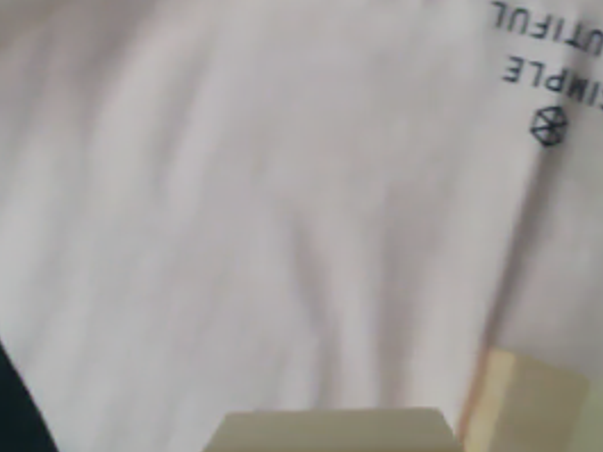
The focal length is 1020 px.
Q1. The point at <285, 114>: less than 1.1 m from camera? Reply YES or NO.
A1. YES

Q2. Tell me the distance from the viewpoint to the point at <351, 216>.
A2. 45.0 cm

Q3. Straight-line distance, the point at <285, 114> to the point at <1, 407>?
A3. 17.7 cm

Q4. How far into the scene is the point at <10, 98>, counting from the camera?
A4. 46.0 cm

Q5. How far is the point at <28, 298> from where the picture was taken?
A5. 45.4 cm

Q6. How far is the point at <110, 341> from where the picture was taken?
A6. 45.1 cm

